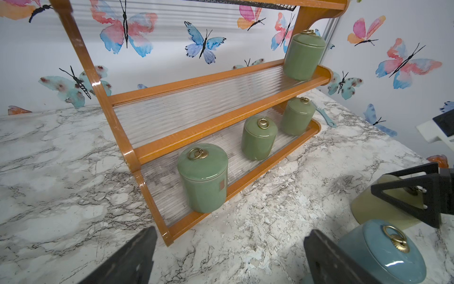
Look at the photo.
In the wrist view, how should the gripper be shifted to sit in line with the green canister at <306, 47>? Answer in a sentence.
Depth aside, aligning with the green canister at <306, 47> needs a move of 16.3cm to the right and 10.7cm up.
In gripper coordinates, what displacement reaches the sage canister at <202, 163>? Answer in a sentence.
The hand-frame displacement from the fingertips to the sage canister at <202, 163> is 4.0cm to the left, 4.3cm down and 13.8cm forward.
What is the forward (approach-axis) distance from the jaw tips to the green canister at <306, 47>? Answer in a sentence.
The forward offset of the green canister at <306, 47> from the gripper's fingertips along the gripper's axis is 32.2cm.
